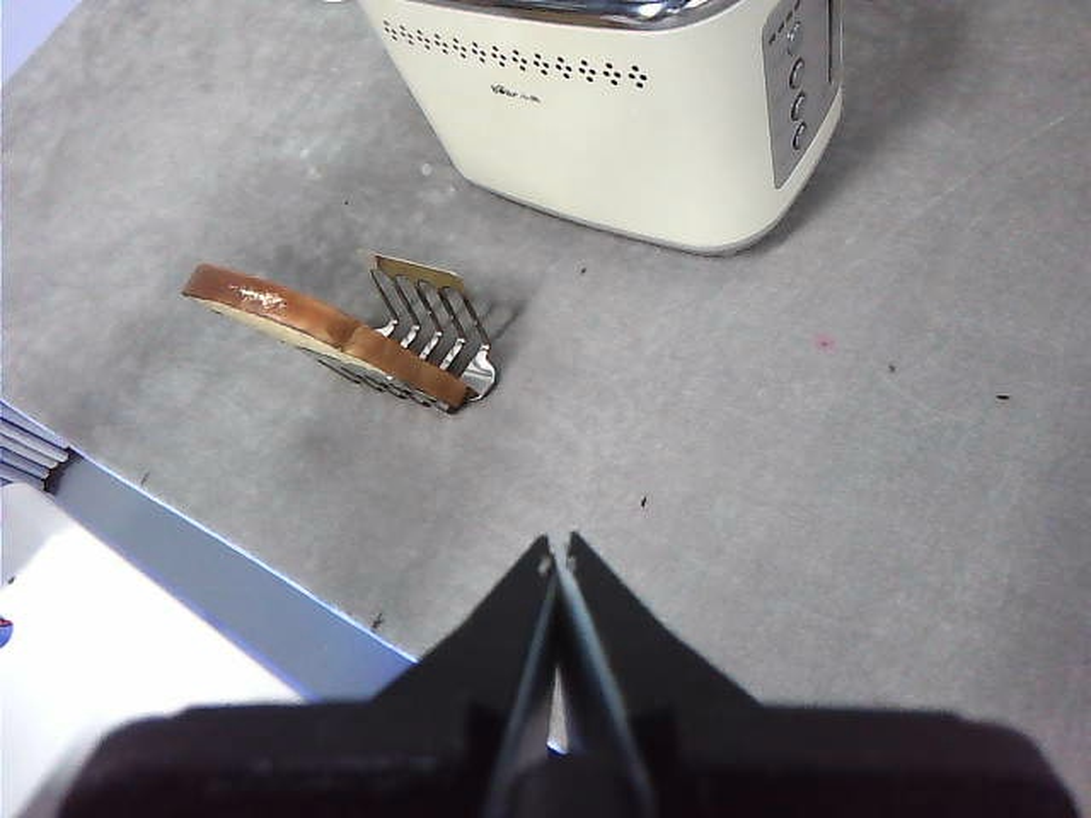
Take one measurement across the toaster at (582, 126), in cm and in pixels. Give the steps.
True span ≈ 24.2 cm
Endpoints: (433, 126), (834, 126)
Span in the image = 834 − 433 = 401 px
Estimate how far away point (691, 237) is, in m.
0.45
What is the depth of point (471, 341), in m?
0.50
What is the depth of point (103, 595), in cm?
49.5
